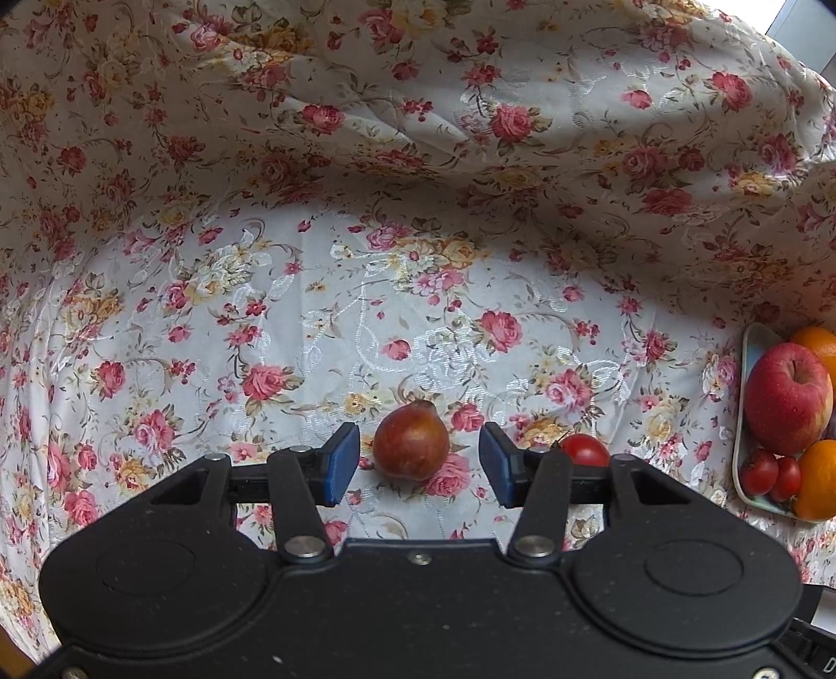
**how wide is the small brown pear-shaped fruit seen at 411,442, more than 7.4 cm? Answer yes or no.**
no

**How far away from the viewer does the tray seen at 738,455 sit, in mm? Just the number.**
192

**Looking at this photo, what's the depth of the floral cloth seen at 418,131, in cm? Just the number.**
18.6

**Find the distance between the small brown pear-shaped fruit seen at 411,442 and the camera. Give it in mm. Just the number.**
162

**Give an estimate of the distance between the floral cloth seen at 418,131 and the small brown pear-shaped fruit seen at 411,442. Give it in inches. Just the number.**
6.1

